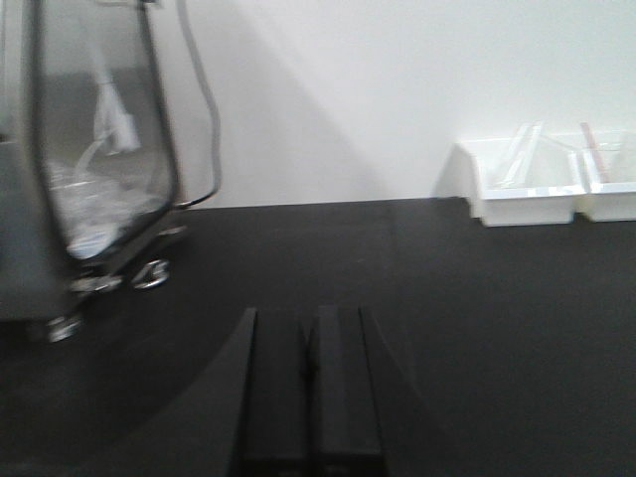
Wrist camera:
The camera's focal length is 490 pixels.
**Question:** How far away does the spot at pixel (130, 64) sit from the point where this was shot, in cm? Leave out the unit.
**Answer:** 79.6

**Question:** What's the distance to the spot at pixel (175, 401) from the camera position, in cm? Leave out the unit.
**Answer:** 8.3

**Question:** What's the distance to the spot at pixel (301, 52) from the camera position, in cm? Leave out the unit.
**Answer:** 95.4

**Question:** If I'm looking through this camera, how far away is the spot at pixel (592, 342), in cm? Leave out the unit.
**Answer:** 46.6

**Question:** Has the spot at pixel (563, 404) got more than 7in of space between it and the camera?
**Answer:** Yep.

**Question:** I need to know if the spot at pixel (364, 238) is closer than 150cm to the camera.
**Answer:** Yep.

